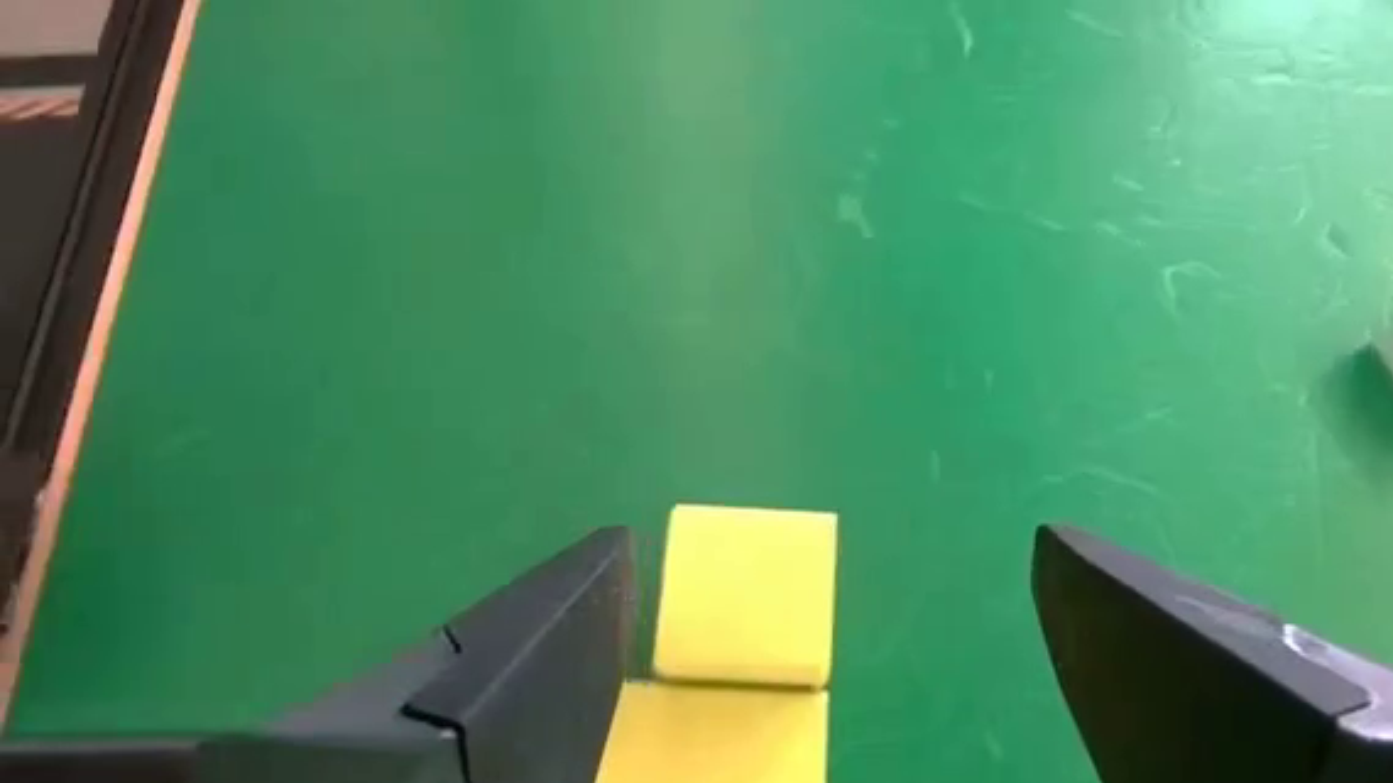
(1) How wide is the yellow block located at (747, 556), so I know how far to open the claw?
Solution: 0.029 m
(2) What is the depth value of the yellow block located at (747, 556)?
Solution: 0.136 m
